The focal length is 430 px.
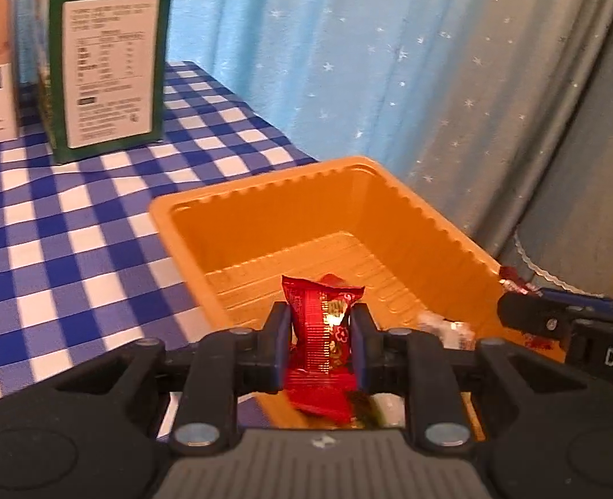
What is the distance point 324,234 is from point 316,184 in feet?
0.17

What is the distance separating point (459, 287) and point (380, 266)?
0.08 meters

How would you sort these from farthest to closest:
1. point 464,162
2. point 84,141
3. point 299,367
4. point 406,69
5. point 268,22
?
point 464,162, point 406,69, point 268,22, point 84,141, point 299,367

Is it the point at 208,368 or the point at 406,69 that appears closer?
the point at 208,368

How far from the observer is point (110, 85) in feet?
1.20

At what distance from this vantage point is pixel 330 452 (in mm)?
60

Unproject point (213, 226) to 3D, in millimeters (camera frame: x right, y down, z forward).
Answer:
(-69, -17, 315)

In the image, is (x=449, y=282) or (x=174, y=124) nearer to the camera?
(x=449, y=282)

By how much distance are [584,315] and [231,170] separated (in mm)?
363

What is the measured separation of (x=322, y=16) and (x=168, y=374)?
78.5 cm

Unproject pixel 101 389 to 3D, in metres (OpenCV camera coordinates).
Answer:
(-0.044, 0.031, 0.081)

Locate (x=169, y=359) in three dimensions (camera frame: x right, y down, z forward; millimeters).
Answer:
(-32, 26, 95)

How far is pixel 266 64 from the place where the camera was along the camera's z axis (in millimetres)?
767

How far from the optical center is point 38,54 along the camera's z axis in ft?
1.14

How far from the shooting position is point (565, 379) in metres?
0.07

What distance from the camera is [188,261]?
253 mm

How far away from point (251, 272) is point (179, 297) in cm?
6.4

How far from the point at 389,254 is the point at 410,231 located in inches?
1.19

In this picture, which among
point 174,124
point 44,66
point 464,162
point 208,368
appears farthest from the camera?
point 464,162

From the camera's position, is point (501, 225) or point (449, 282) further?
point (501, 225)

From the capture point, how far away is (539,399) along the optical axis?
0.07m

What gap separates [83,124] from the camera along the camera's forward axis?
0.37 metres

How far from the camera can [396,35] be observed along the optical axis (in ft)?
2.53
